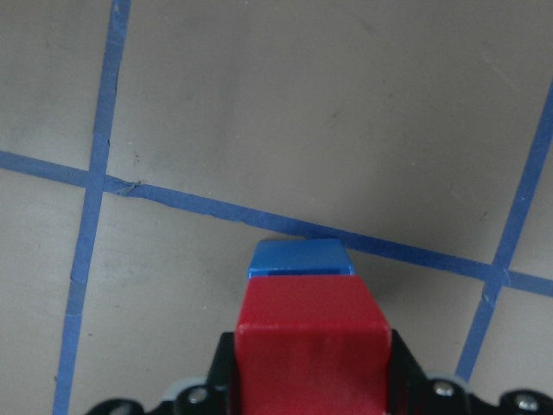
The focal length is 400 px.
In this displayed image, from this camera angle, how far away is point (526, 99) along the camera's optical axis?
21.4 centimetres

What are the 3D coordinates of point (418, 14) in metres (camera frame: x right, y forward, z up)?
(0.073, 0.208, 0.100)

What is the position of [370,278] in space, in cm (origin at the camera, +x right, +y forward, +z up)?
(5.3, 23.4, -4.1)

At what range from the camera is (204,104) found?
0.219m

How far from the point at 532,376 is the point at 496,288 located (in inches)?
2.47

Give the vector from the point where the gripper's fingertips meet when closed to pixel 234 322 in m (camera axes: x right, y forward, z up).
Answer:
(-0.038, 0.081, -0.011)

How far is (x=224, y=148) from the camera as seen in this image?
0.732ft

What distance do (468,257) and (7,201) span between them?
0.268 m

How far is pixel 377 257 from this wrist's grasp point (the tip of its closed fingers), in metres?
0.089

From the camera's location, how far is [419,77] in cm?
21.4

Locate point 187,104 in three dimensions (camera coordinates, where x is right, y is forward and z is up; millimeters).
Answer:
(-50, 220, 56)

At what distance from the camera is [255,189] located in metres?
0.227

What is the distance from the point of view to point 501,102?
8.44 inches

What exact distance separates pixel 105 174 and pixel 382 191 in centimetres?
15.6

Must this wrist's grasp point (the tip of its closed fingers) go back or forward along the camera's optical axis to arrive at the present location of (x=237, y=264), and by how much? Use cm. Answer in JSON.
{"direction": "forward", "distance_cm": 7.5}

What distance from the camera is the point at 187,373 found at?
248 mm

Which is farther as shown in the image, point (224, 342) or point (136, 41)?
point (136, 41)

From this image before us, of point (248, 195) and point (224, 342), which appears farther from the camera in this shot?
point (248, 195)

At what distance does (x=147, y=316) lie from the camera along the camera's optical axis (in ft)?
0.795

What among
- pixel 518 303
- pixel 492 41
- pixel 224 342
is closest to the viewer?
pixel 224 342

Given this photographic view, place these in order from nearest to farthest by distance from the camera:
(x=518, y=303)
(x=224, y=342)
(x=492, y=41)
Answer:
(x=224, y=342)
(x=492, y=41)
(x=518, y=303)

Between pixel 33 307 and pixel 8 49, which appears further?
pixel 33 307

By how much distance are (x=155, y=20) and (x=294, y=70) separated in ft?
0.255

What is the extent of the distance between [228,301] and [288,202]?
6.9 cm

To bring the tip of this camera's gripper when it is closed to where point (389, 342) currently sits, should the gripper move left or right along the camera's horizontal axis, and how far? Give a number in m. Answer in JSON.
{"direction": "right", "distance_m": 0.025}

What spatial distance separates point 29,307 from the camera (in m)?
0.244

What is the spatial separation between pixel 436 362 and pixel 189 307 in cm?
15.2
